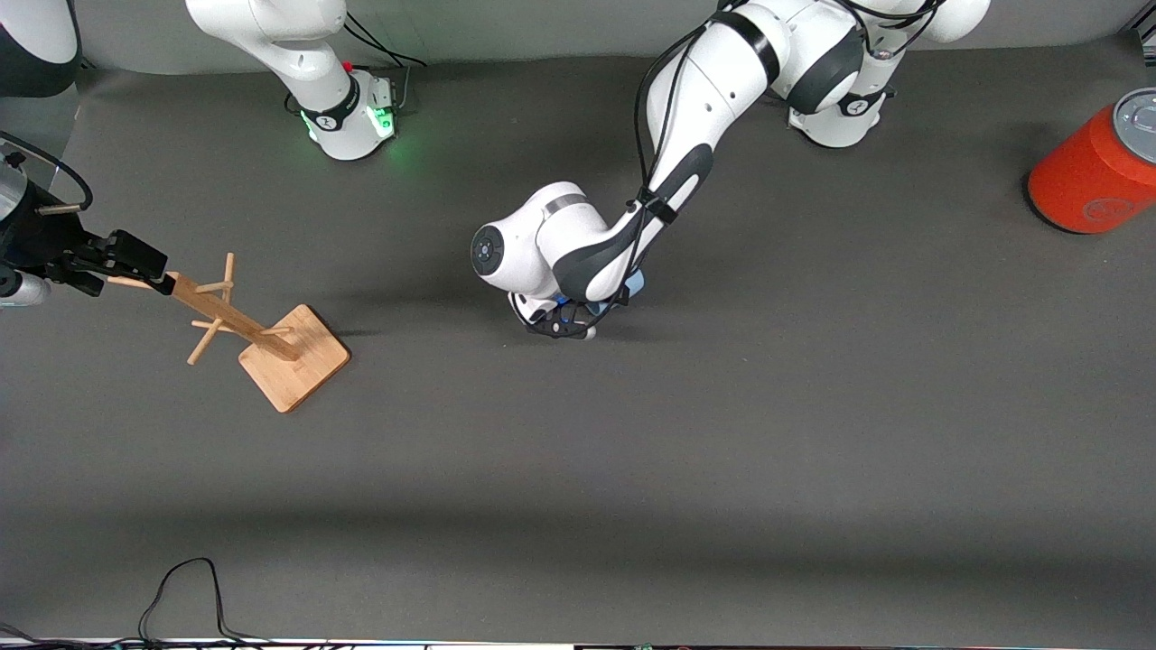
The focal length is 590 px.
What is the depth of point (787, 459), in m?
1.010
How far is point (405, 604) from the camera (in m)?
0.957
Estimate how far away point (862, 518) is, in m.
0.970
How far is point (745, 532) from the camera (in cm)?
97.3
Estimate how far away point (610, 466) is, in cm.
102.1
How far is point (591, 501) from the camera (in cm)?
100.2
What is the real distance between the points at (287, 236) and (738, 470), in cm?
99.2
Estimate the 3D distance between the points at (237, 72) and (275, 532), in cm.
105.1
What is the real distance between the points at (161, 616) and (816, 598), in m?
1.064
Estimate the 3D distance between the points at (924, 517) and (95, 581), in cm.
138.7
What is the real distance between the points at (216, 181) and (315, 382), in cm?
54.3
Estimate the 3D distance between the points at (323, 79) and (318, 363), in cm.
52.3
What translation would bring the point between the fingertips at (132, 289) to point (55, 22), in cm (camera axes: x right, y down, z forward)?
10.8, -19.7, -22.3
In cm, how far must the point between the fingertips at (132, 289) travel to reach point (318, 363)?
42.2
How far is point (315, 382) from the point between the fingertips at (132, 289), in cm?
42.4
